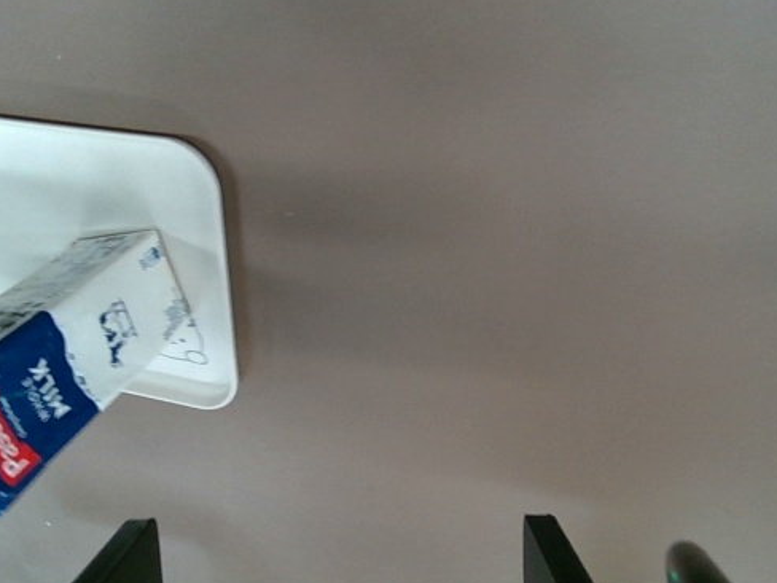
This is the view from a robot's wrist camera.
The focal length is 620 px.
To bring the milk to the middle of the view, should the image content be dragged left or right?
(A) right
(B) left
A
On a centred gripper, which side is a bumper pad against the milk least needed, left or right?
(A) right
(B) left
A
